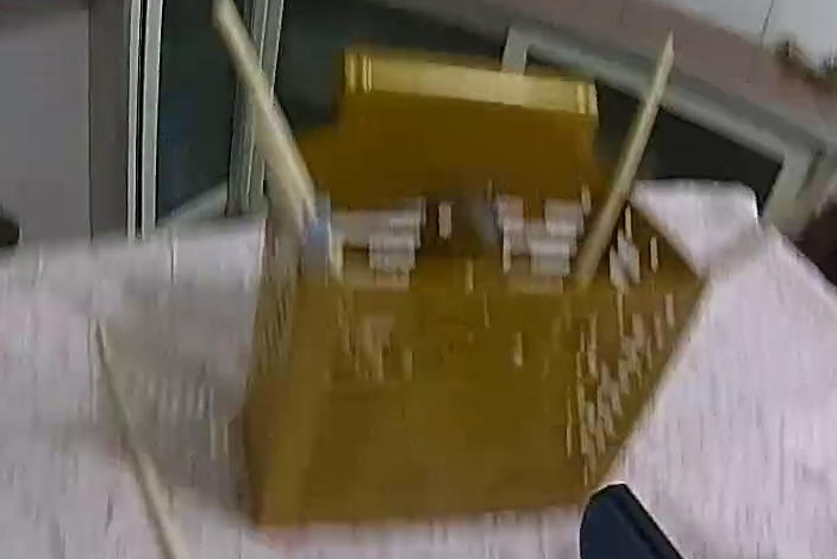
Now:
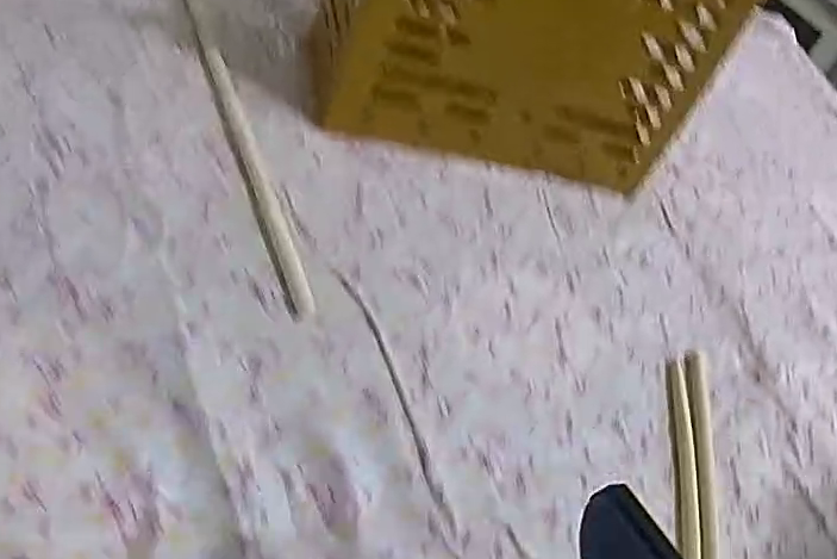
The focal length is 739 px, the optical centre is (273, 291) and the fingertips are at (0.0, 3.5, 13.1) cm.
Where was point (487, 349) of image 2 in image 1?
out of view
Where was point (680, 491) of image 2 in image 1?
out of view
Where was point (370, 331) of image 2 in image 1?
out of view
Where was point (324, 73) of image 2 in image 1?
[256, 466]
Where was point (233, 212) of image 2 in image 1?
out of view
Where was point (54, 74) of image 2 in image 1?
out of view
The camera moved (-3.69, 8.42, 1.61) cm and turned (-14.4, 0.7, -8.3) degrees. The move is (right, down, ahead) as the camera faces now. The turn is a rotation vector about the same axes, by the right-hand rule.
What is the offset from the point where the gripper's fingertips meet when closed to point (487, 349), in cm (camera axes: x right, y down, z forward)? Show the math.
Match in image 1: out of view, so can't triangulate
Depth ≈ 23.2 cm
Right of the camera ≈ 6.9 cm
Down from the camera ≈ 1.9 cm
Offset = (right, down, depth) - fingertips = (6.9, 1.9, 23.2) - (0.0, 3.5, 13.1) = (6.9, -1.6, 10.1) cm
Would closing now pinch that exact spot? no
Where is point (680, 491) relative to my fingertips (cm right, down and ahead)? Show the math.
Match in image 1: out of view, so can't triangulate
Depth ≈ 21.3 cm
Right of the camera ≈ 13.6 cm
Down from the camera ≈ 6.7 cm
Offset = (right, down, depth) - fingertips = (13.6, 6.7, 21.3) - (0.0, 3.5, 13.1) = (13.6, 3.2, 8.2) cm
Would closing now pinch that exact spot? no
